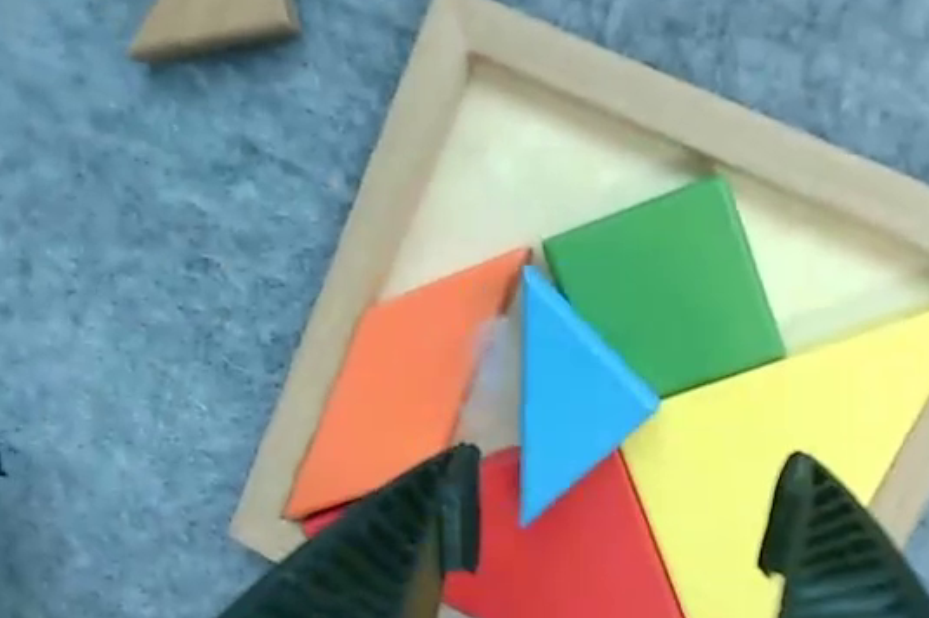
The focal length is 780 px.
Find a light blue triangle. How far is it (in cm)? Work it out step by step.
Location: (570, 396)
Edge pixels: (521, 396), (657, 396)
Size in the image = 657 - 521 = 136 px
Actual size ~ 2.4 cm
Distance = focal length * actual size / size in the image = 780 * 2.4 / 136 = 13.8 cm
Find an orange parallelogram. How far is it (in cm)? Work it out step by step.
Location: (407, 382)
Edge pixels: (346, 358), (462, 407)
Size in the image = sqrt((462 - 346)**2 + (407 - 358)**2) = 126 px
Actual size ~ 2.5 cm
Distance = focal length * actual size / size in the image = 780 * 2.5 / 126 = 15.5 cm
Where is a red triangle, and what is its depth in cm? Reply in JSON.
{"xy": [592, 584], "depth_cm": 15.2}
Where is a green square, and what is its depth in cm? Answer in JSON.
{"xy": [665, 289], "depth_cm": 14.3}
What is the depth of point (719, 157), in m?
0.139
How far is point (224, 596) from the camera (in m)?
0.177
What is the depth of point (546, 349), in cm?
14.0
